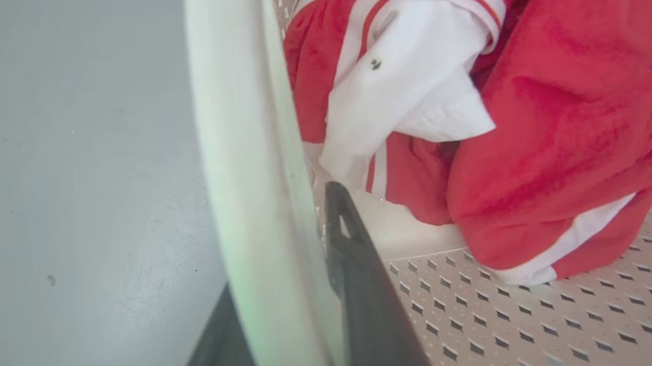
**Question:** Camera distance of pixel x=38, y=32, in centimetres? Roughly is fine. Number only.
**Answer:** 40

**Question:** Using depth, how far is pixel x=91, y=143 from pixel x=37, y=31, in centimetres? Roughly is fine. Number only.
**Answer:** 15

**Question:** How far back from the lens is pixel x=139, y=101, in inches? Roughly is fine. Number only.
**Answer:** 16

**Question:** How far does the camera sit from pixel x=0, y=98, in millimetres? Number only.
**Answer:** 404

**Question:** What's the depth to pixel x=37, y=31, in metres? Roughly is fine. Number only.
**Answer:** 0.40

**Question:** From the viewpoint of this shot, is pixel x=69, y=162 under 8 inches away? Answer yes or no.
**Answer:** no

